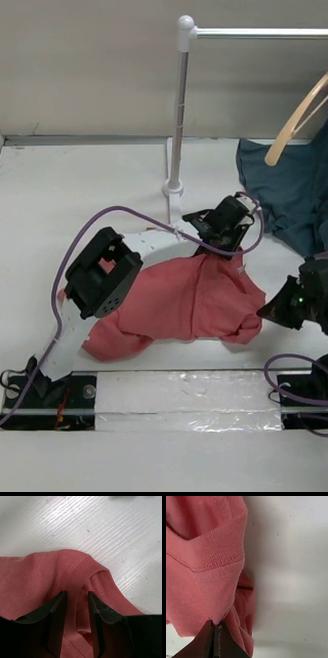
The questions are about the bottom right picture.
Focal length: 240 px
Query: Given 30 centimetres, is point <295, 563> nearer the camera than that?
Result: Yes
Query: Given 9 centimetres, is point <261, 596> nearer the camera than that?
Result: No
Query: Given 28 centimetres, is the sleeve hem near <218, 549> nearer the camera than that?
Result: Yes
Query: Given 9 centimetres, is point <229, 591> nearer the camera than that?
Result: No
Query: Given 16 centimetres, is point <263, 625> nearer the camera than that?
Result: No
Query: Given 8 centimetres, is point <250, 500> nearer the camera than that?
Result: No
Query: So how far away from us is point <284, 595> in this picture? Roughly is fine. Don't use digits.
Result: Nineteen centimetres
